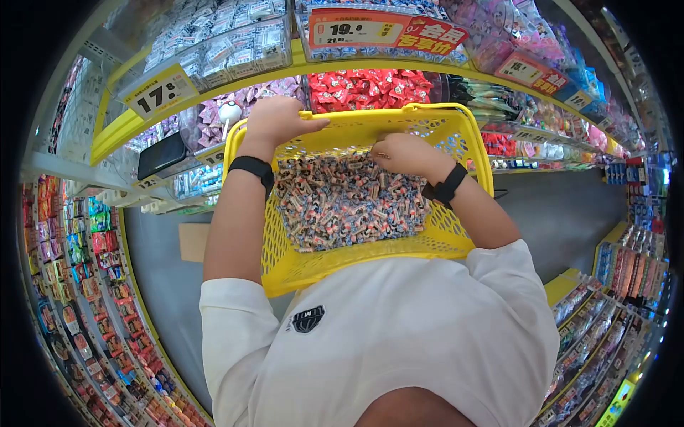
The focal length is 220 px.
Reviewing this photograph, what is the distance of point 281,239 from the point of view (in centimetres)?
51.2

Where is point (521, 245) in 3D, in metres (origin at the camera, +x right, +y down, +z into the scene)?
(0.272, 0.039, 0.267)

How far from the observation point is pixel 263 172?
283mm

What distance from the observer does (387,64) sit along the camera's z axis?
247 mm

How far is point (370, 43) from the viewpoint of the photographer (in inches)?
7.47

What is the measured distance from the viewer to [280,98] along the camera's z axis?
29.8cm

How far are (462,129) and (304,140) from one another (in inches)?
12.84

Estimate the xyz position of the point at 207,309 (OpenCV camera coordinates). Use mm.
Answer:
(-160, 99, 191)

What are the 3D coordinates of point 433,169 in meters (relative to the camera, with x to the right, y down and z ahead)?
(0.138, -0.086, 0.336)

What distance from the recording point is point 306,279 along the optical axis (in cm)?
34.8

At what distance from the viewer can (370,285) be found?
25.3cm

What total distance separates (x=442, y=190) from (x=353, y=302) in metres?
0.24

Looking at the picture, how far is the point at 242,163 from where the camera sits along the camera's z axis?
10.63 inches

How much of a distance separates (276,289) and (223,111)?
0.34 m

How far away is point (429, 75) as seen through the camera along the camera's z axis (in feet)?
1.21
